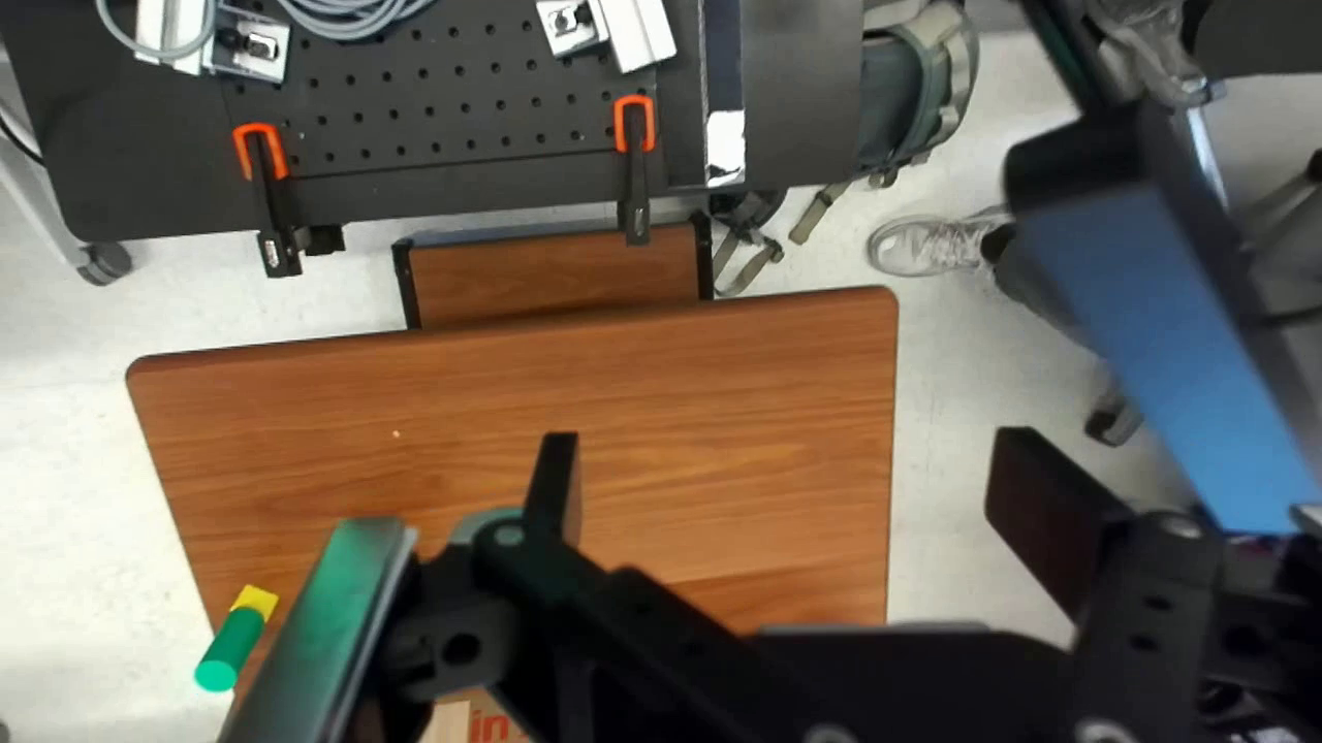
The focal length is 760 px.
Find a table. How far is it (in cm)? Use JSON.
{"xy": [433, 402], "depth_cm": 58.9}
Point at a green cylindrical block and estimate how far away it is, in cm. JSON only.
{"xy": [231, 646], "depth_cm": 55.5}
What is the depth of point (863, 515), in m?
0.664
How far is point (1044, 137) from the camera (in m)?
0.188
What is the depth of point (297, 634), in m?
0.091
